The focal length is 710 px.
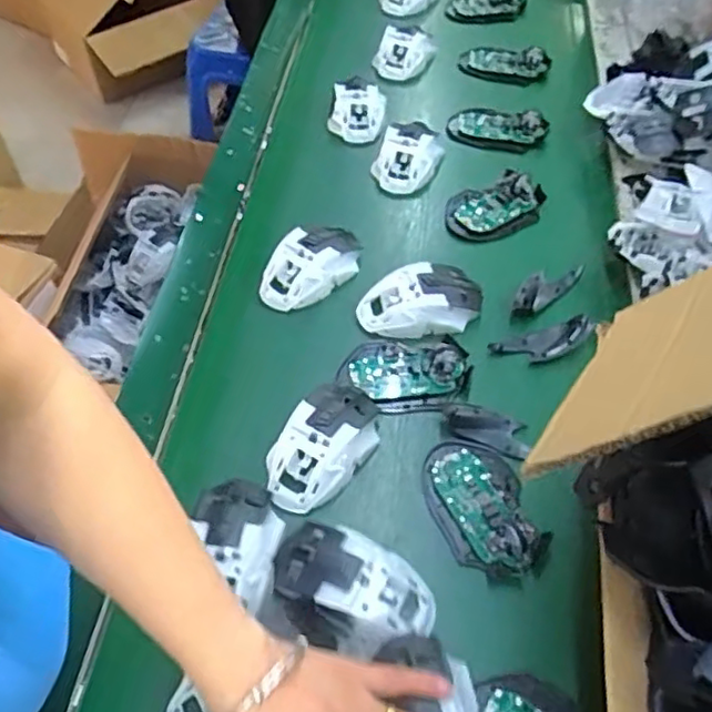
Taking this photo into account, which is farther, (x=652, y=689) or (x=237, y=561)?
(x=237, y=561)

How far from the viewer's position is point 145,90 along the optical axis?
189.2 centimetres

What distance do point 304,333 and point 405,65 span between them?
0.421 m

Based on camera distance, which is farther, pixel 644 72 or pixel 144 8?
pixel 144 8

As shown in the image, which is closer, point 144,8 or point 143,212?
point 143,212

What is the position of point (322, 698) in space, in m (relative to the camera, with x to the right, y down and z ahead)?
(-0.020, 0.197, 0.410)

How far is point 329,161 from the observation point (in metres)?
0.829

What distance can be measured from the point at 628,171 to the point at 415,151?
24.5cm

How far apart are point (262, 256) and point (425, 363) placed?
0.239 m

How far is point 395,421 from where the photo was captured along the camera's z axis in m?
0.598

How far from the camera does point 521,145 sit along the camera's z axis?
0.811 meters

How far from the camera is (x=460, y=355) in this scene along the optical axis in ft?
2.043

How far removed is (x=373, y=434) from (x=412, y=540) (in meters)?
0.090

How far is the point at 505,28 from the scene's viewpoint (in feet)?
3.215

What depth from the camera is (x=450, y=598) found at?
613mm

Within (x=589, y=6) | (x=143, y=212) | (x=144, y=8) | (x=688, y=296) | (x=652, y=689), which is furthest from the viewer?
(x=144, y=8)

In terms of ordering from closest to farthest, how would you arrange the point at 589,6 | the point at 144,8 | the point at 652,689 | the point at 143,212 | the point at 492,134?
the point at 652,689 → the point at 492,134 → the point at 589,6 → the point at 143,212 → the point at 144,8

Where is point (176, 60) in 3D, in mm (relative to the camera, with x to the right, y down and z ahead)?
(-473, -781, 1852)

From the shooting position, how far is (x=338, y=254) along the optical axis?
0.675 meters

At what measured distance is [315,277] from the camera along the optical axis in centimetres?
67.1

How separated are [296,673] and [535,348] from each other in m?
0.354

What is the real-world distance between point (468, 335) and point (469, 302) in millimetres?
32

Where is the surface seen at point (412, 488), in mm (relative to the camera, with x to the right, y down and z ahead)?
(44, 105, 560)
